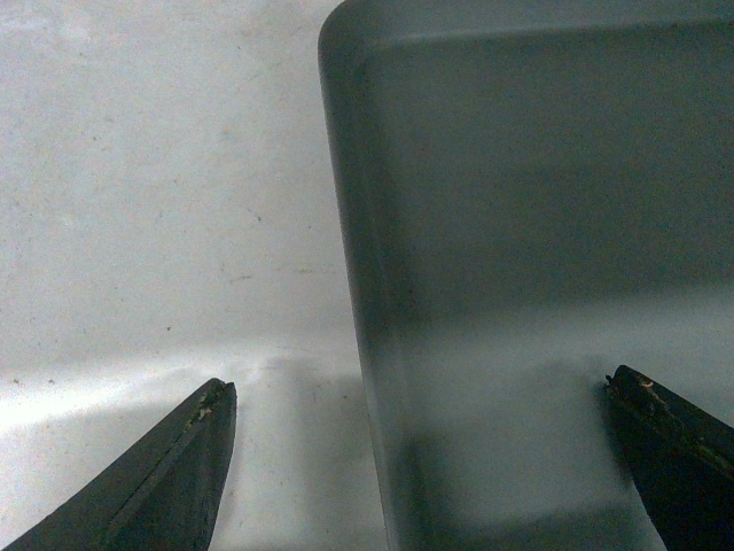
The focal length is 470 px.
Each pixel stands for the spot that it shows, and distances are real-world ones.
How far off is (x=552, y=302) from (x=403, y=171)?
5.6cm

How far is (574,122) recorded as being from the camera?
0.482 ft

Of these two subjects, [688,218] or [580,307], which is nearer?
[580,307]

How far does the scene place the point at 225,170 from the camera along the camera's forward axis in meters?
0.139

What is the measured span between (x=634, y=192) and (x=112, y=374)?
150 mm

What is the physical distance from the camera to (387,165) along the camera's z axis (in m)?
0.138

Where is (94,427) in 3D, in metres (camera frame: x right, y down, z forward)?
(-0.064, 0.033, 0.106)

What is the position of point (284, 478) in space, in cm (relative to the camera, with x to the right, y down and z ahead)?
(-1.9, 4.2, 9.9)

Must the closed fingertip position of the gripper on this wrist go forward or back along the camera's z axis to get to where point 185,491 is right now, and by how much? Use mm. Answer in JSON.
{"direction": "back", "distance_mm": 21}

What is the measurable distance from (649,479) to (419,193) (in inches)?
3.45

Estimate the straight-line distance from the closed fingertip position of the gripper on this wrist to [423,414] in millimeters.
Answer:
8

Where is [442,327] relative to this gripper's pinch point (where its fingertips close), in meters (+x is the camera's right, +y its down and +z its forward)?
(0.007, -0.012, 0.012)

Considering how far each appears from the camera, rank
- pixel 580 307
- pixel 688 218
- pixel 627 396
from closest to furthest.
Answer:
pixel 627 396 → pixel 580 307 → pixel 688 218

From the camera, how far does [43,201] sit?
0.135 meters

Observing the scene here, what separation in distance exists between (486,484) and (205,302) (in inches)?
3.15

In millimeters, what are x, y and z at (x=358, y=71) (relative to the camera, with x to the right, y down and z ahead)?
(-6, -70, 152)

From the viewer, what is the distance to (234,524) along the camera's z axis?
96 millimetres

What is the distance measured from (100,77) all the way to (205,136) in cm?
4.9

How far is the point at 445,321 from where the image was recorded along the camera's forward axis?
0.113 m

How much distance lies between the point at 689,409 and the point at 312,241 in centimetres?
9.4

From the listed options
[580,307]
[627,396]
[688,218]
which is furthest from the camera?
[688,218]

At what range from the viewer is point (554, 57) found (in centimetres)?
15.5

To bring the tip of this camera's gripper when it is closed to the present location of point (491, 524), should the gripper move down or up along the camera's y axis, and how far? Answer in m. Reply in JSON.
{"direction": "down", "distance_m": 0.027}

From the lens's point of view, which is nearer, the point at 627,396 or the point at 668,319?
the point at 627,396

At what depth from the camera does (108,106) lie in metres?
0.152

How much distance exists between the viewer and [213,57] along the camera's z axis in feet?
0.528
